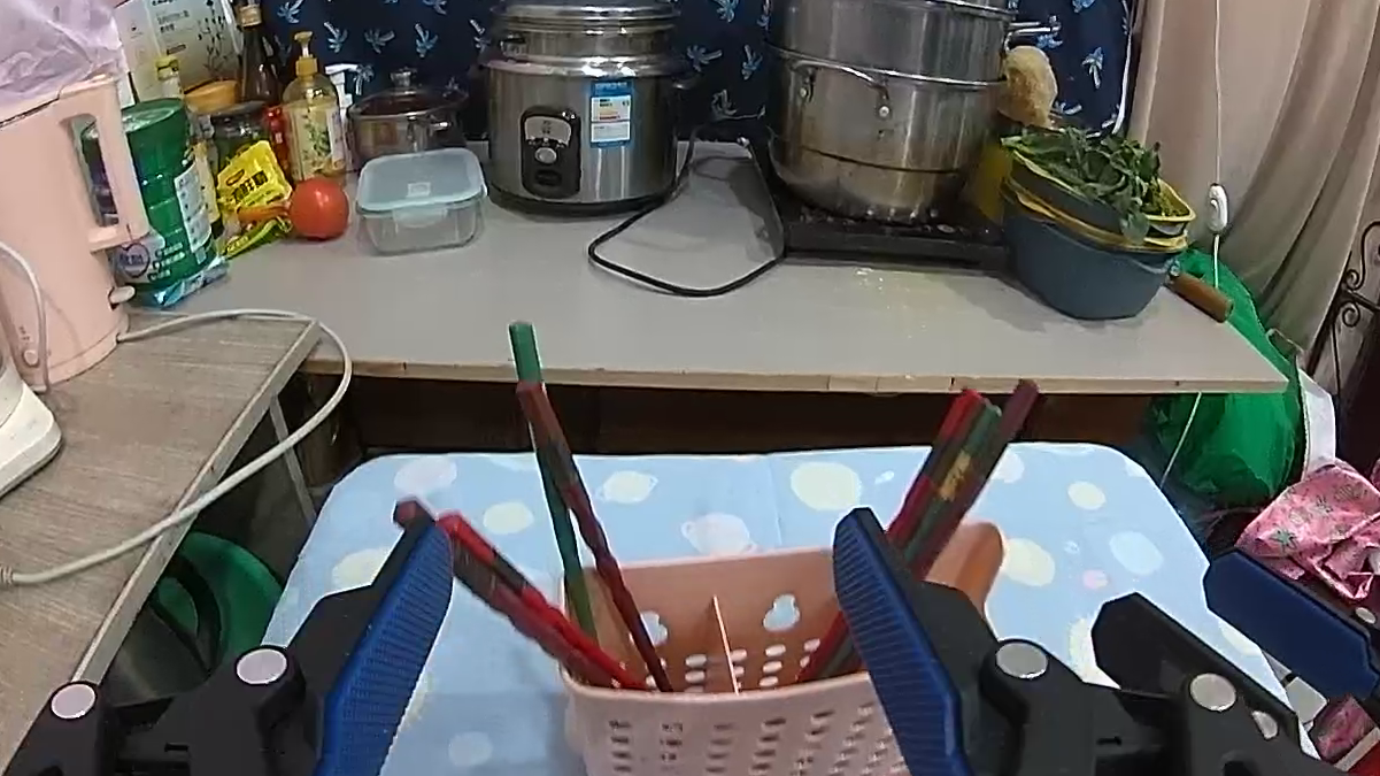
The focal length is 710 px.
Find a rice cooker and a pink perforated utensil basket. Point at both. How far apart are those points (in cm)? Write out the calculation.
Rice cooker: pixel (581, 68), depth ~ 75.0 cm
Pink perforated utensil basket: pixel (754, 747), depth ~ 23.9 cm
Offset in the image plane ~ 47.0 cm
Depth offset = 75.0 - 23.9 = 51.1 cm
Straight-line distance = sqrt(offset in the image plane**2 + depth offset**2) = sqrt(47.0**2 + 51.1**2) = 69.4 cm
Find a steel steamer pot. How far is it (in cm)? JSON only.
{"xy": [888, 21], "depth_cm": 63.1}
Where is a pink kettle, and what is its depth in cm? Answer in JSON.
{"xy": [46, 171], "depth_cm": 42.7}
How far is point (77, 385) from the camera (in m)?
0.479
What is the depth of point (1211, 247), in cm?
99.6
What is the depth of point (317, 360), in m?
0.579
